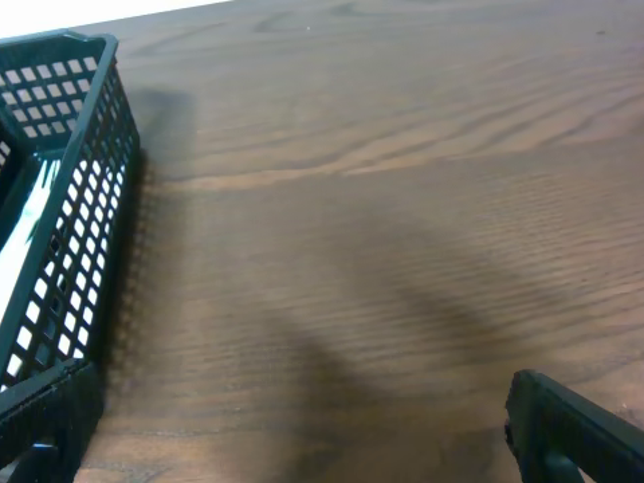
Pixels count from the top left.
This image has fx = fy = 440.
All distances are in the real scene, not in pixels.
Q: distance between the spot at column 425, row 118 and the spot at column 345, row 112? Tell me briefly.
Roughly 65mm.
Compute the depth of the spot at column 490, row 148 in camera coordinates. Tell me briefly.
About 320mm from the camera.
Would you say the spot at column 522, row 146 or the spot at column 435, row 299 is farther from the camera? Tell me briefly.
The spot at column 522, row 146 is further.
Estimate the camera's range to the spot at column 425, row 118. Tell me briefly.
About 348mm.
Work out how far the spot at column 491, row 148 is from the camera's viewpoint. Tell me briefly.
Roughly 320mm from the viewpoint.
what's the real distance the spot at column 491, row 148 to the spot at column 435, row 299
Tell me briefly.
I get 138mm.
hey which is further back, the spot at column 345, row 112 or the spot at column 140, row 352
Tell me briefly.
The spot at column 345, row 112, I'd say.
